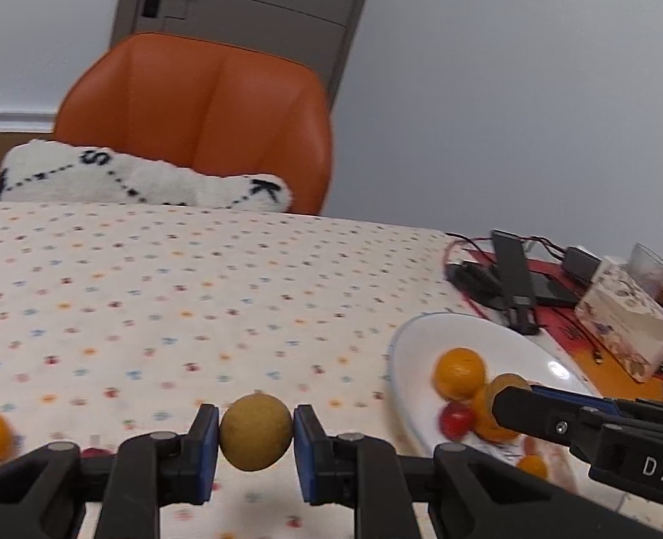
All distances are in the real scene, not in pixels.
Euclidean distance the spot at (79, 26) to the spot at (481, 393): 1569 mm
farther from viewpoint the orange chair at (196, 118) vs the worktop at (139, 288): the orange chair
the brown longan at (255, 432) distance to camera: 136 mm
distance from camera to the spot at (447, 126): 1304 mm
